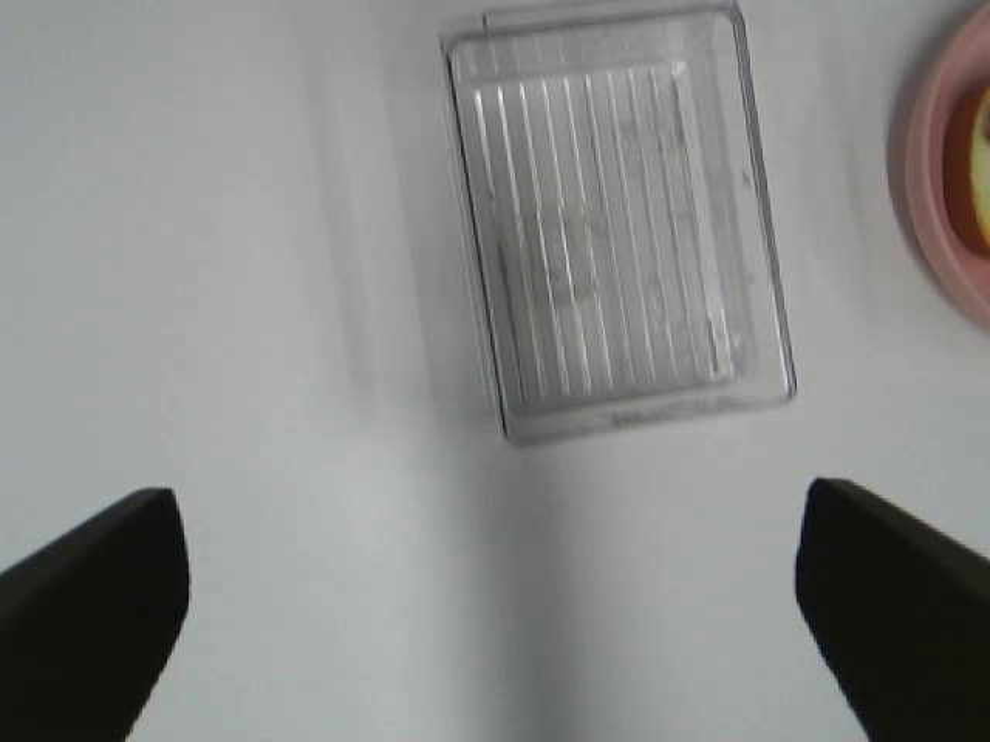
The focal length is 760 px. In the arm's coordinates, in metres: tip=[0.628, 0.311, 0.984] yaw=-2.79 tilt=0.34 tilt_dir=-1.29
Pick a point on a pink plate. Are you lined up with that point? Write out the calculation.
Pink plate: pixel (964, 62)
Where the gripper would land: (467, 386)
Error right in the image ~ 0.240 m
Error up in the image ~ 0.162 m
Image right, in the arm's axes = (cos(yaw), sin(yaw)) = (cos(-2.79), sin(-2.79)) = (-0.939, -0.344)
Image up, in the arm's axes = (-sin(yaw), cos(yaw)) = (0.344, -0.939)
Move = error right * image right + error up * image up = 0.240 * (-0.939, -0.344) + 0.162 * (0.344, -0.939) = (-0.170, -0.235) m
Goal = tip + move = (0.628, 0.311) + (-0.170, -0.235) = (0.458, 0.076) m
Distance to move = sqrt((-0.170)**2 + (-0.235)**2) = 0.290 m
Lined up (within 0.02 m)? 0.290 >= 0.02, so no
